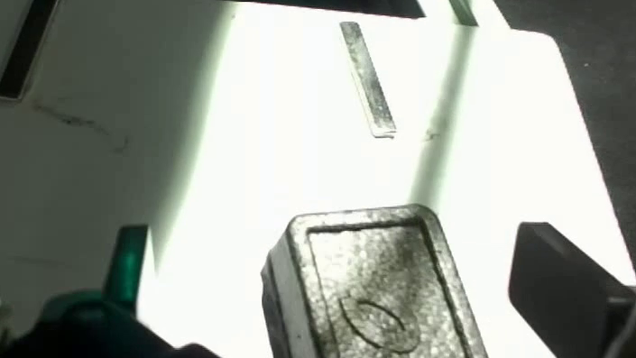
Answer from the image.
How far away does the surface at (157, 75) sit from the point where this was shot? about 26.2 centimeters
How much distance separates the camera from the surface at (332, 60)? about 28.5 centimeters
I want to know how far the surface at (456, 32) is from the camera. about 30.8 centimeters
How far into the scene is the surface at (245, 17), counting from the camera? about 28.8 centimeters
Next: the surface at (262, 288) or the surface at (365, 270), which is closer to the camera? the surface at (365, 270)
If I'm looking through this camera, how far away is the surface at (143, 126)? about 24.8 centimeters
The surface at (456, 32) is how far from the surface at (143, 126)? about 14.8 centimeters
